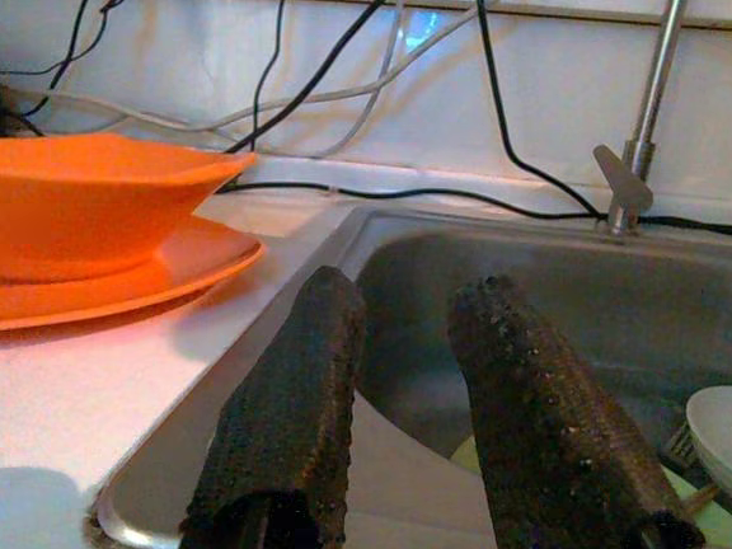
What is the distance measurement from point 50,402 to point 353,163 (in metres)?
0.443

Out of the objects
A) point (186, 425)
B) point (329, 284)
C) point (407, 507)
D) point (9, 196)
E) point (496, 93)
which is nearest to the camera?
point (329, 284)

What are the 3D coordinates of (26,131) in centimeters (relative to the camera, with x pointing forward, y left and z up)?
(59.1, 39.4, 16.6)

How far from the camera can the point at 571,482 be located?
6.1 centimetres

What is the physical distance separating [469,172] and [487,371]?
0.505 metres

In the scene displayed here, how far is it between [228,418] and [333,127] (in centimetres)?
53.0

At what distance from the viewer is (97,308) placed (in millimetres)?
216

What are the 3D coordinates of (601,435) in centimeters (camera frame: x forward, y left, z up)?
(6.1, -2.9, -1.9)

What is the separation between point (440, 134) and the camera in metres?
0.551

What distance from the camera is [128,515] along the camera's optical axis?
0.124 meters

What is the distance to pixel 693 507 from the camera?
0.391 meters

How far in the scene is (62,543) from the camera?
0.404ft

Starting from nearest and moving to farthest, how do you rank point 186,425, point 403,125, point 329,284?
point 329,284 < point 186,425 < point 403,125

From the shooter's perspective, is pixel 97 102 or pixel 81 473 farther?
pixel 97 102

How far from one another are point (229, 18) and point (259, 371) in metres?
0.567

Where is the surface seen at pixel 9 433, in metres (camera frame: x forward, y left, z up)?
(0.158, 0.109, -0.049)

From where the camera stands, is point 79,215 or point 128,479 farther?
point 79,215

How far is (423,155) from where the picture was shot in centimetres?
56.3

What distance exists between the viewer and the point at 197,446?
150 millimetres

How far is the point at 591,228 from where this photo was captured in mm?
523

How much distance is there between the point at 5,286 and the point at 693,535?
0.936ft

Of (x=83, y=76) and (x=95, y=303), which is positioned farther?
(x=83, y=76)
